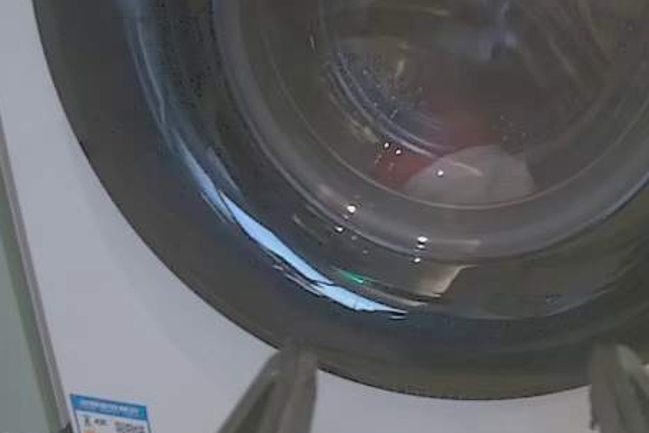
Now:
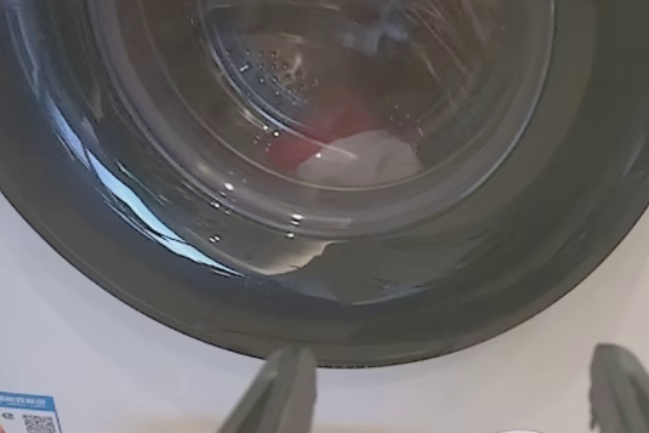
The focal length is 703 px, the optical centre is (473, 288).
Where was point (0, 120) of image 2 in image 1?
[113, 126]
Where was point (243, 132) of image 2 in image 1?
[351, 141]
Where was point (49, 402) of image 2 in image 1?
[142, 411]
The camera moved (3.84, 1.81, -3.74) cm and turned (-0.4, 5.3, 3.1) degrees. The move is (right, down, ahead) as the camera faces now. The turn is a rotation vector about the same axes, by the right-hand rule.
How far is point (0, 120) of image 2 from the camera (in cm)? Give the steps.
In image 1: (113, 126)
Lens distortion: too large to triangulate
Estimated depth ≈ 43.8 cm
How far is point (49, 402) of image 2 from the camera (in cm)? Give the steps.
In image 1: (142, 411)
Lens distortion: small
With the camera's turn undone = (142, 411) rotated by (0.4, -5.3, -3.1) degrees = (67, 432)
Shift in y = 432 − 402 = 30 px
Pixels from centre = 432 − 288 = 144 px
Depth = (focal length × move down − pixels from centre × move ahead) ÷ shift = (703 × 1.81 − 144 × (-3.74)) ÷ 30 = (1272.43 − (-538.56)) ÷ 30 = 1810.99 ÷ 30 = 60.4 cm
